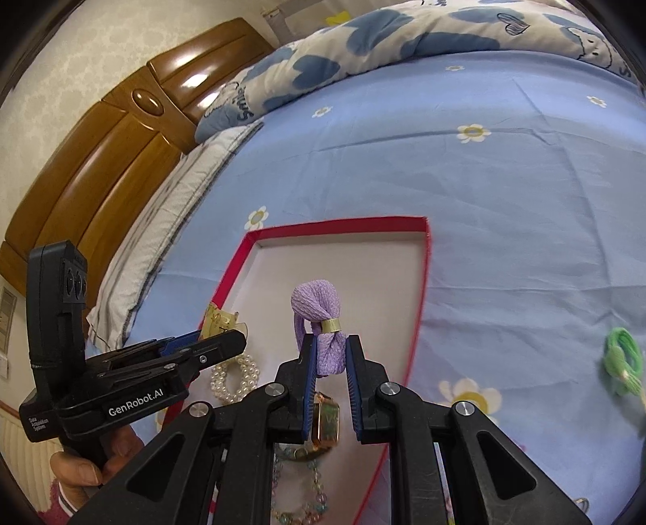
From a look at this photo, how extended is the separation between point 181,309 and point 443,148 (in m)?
0.421

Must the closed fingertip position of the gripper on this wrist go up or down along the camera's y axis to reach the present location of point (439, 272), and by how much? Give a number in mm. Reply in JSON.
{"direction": "up", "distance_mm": 40}

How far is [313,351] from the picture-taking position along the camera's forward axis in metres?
0.106

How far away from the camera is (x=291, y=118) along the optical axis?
53.4 centimetres

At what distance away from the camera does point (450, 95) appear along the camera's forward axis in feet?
0.972

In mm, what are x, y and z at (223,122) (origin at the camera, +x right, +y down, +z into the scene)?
(-361, -531, 678)

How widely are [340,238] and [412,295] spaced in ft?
0.312

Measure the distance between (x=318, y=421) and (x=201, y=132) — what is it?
95.5cm

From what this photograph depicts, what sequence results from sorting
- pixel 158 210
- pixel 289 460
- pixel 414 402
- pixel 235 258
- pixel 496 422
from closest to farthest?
pixel 414 402
pixel 496 422
pixel 289 460
pixel 235 258
pixel 158 210

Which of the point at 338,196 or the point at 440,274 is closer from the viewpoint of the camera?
the point at 440,274

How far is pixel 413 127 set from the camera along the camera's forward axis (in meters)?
0.289

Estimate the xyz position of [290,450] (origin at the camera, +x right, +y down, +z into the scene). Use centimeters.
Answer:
(-2.9, 13.1, 15.4)

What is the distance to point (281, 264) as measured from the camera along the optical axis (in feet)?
0.882

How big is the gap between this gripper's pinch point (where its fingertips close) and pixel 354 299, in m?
0.081

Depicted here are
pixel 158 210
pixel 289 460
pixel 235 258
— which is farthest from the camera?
pixel 158 210

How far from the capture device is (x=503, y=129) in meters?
0.213

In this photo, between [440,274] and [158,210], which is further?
[158,210]

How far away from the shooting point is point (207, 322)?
0.599 feet

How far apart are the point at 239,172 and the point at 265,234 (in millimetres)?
300

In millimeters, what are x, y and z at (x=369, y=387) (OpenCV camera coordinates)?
(14, 37, 77)

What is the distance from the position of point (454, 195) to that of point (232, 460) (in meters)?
0.251

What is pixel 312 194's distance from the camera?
0.311 metres

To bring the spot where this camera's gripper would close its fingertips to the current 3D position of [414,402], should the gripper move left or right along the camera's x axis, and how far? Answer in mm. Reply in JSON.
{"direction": "right", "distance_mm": 25}

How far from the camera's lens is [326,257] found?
0.243 metres

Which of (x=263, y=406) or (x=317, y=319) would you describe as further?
(x=317, y=319)

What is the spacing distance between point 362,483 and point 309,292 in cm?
13.4

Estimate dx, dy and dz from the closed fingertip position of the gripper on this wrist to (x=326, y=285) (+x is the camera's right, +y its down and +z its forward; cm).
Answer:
(-0.2, -3.2, 1.0)
